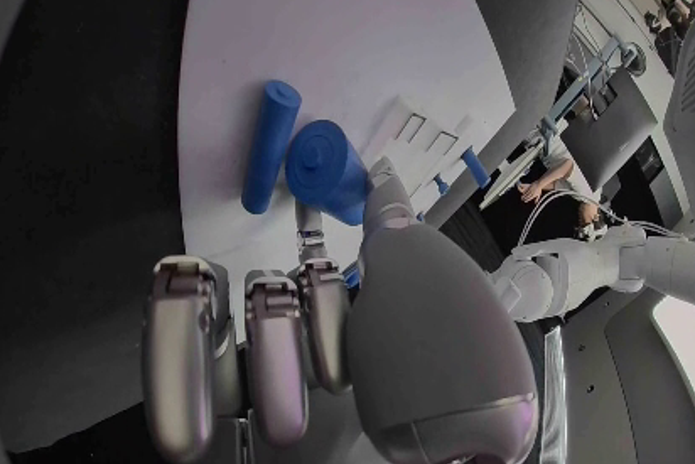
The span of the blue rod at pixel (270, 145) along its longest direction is 4.9 cm.
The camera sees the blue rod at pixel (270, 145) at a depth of 7.5 cm.
